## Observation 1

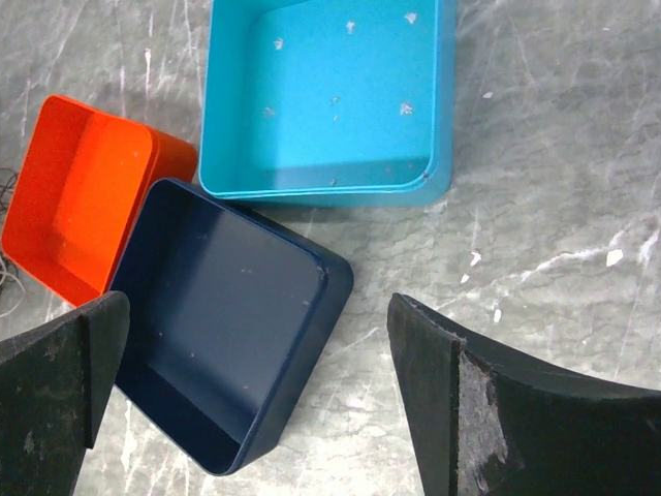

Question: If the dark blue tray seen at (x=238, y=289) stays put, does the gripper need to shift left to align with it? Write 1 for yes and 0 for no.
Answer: 1

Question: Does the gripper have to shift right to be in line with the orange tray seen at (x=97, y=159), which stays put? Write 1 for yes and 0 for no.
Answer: 0

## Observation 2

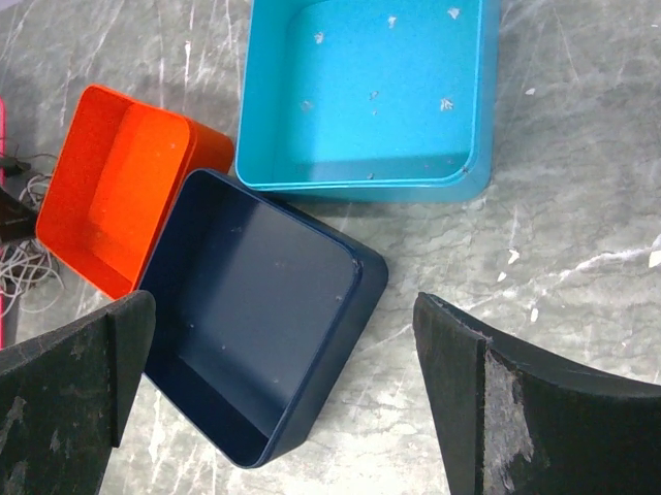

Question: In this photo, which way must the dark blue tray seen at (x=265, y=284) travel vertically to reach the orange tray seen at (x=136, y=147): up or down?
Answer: up

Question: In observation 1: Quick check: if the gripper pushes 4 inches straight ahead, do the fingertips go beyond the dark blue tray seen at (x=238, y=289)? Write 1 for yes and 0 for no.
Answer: 0

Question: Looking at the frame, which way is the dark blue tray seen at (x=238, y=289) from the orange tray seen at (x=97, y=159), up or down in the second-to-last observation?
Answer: down

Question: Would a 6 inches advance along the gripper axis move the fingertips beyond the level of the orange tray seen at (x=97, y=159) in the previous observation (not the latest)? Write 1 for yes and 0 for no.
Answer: 0

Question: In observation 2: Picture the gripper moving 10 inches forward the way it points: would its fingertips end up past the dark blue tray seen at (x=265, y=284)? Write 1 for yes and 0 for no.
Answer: 1

